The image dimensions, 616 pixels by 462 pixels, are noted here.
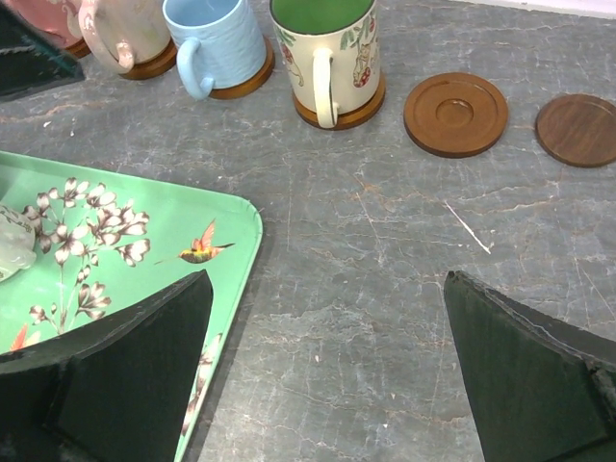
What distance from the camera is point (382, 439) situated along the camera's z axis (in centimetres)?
33.3

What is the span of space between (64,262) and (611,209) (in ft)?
1.828

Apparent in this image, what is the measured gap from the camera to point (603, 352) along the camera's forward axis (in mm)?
73

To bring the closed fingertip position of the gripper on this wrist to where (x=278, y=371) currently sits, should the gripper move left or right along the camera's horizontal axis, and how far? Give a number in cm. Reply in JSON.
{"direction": "left", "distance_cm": 3.2}

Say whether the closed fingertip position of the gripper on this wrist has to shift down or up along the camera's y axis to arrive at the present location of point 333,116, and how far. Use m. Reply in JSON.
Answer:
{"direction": "up", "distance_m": 0.126}

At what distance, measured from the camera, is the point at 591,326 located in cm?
33.7

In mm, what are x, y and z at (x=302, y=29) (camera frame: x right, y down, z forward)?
(-4, -183, 378)

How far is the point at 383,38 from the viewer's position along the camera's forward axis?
0.518m

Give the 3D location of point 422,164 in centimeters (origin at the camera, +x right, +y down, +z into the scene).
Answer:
(12.1, -7.1, 43.3)

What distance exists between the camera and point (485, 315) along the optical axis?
0.354ft

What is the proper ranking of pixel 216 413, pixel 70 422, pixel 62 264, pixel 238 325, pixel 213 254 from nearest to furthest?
1. pixel 70 422
2. pixel 216 413
3. pixel 238 325
4. pixel 213 254
5. pixel 62 264

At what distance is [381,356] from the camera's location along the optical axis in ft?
1.182

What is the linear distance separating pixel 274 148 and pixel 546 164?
0.288 metres

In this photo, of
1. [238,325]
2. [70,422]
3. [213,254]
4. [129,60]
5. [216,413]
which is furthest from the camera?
[129,60]

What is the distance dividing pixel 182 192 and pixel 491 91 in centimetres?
35.4

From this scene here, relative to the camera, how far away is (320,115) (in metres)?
0.388

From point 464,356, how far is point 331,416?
0.251 metres

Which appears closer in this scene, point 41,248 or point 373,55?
point 373,55

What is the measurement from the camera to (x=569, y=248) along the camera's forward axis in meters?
0.367

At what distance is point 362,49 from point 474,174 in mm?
167

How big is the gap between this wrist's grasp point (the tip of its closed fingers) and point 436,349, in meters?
0.246

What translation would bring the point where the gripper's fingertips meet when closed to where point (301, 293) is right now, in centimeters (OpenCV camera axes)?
(-1.2, 4.2, 24.9)

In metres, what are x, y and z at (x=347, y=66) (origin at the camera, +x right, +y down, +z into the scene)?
(0.040, -0.160, 0.404)

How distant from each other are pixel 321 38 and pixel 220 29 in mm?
135

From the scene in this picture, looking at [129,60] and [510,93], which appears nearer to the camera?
[510,93]

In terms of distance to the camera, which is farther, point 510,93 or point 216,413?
point 510,93

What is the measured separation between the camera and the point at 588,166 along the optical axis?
15.54 inches
